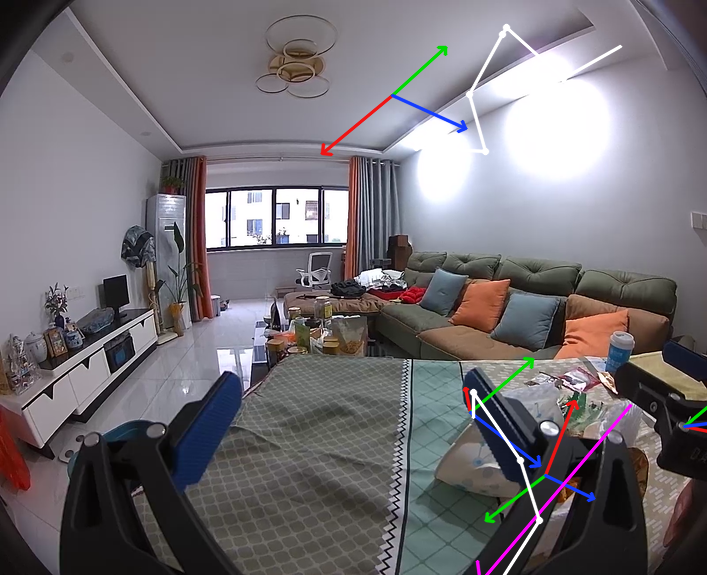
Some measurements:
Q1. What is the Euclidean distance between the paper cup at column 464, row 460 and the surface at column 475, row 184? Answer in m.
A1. 2.74 m

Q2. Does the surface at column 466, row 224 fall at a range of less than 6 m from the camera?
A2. yes

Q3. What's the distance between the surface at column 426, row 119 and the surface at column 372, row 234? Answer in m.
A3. 1.79 m

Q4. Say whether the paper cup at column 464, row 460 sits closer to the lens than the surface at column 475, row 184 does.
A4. yes

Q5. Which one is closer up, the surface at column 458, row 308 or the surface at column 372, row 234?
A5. the surface at column 458, row 308

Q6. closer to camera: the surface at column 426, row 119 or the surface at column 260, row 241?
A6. the surface at column 426, row 119

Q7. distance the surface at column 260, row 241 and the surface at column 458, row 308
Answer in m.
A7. 3.58 m

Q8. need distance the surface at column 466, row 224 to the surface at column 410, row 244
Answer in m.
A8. 1.13 m

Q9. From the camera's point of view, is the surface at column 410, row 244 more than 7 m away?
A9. no

